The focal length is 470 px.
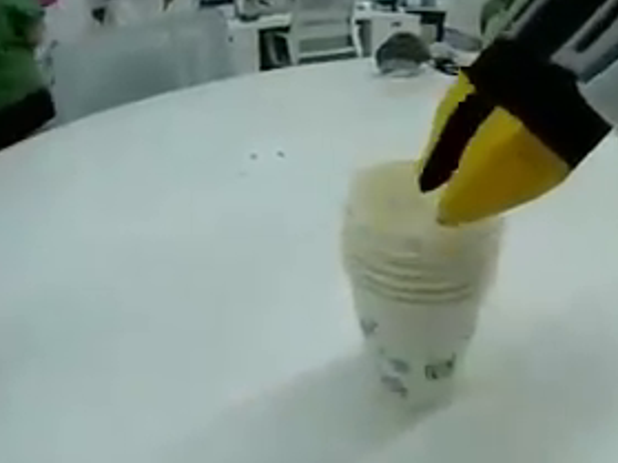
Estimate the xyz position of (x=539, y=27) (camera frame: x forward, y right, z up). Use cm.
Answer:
(14.9, 7.9, 8.0)

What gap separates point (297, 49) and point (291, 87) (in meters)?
2.202

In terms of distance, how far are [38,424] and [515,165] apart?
0.315 metres

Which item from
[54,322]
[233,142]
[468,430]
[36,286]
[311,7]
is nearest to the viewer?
[468,430]

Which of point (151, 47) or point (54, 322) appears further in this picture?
point (151, 47)

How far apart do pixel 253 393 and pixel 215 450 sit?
0.146 feet

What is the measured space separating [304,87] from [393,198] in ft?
2.623

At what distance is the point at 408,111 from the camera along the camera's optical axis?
0.747 m

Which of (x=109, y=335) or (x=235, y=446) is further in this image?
(x=109, y=335)

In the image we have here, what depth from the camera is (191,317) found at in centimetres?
33.5

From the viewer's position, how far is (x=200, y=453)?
0.235 meters

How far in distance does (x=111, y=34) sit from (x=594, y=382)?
3.717 feet

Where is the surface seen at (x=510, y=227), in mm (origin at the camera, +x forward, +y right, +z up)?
(406, 184, 8)

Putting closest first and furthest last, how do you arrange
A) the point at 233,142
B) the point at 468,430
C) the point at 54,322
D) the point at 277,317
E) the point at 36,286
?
the point at 468,430 → the point at 277,317 → the point at 54,322 → the point at 36,286 → the point at 233,142

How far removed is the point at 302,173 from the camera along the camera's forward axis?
1.766 ft

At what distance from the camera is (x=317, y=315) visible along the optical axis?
0.321 metres

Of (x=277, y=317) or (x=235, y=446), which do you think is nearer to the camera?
(x=235, y=446)

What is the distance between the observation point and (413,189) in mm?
206

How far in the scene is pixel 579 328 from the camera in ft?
0.920

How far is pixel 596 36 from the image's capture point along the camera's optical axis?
11.3cm

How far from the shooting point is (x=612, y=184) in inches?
19.05

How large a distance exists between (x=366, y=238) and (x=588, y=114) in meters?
0.103

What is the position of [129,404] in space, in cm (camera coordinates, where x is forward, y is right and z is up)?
(27.0, -11.9, -10.1)
